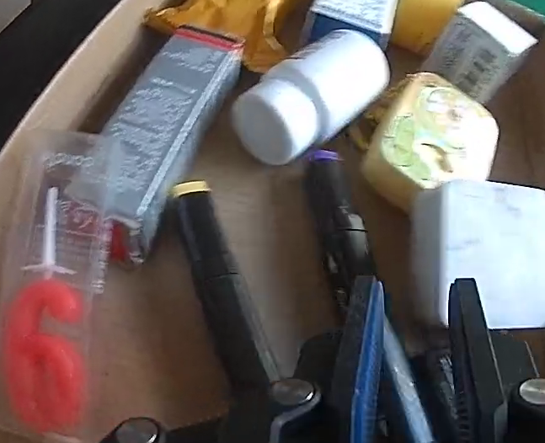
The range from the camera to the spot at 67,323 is 0.13 metres.
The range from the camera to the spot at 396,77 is 0.24 metres.
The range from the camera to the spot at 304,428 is 0.08 metres.
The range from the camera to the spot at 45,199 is 0.14 metres.
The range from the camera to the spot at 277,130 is 0.18 metres.
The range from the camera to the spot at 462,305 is 0.10 metres.
